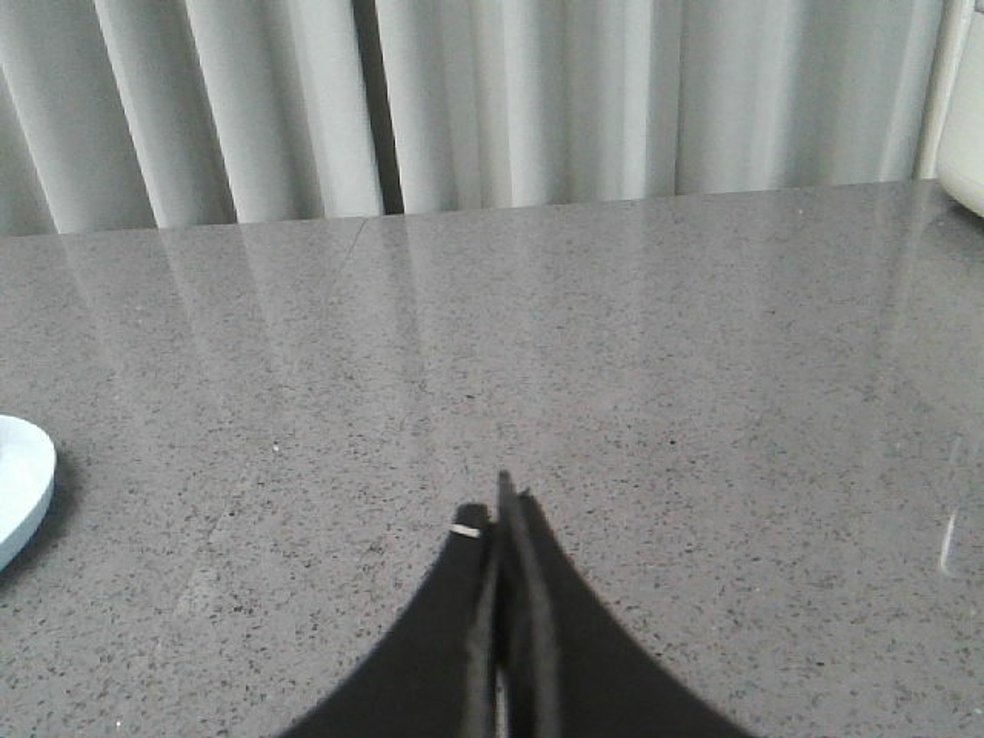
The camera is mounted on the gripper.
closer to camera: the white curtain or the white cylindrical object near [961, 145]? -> the white cylindrical object
